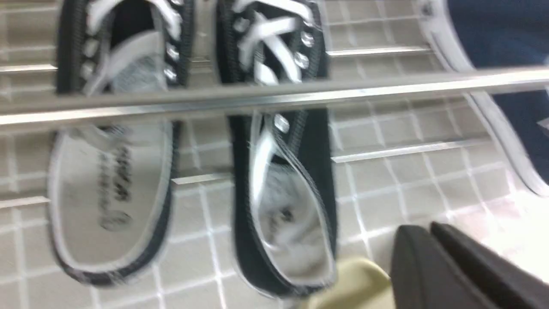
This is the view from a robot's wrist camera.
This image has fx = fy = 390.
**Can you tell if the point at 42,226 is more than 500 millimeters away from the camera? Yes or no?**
no

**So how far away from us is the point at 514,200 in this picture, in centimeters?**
44.1 centimeters

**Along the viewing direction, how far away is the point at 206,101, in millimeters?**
184 millimeters

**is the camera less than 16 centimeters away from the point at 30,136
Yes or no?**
no

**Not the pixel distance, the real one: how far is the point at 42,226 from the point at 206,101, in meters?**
0.213 meters

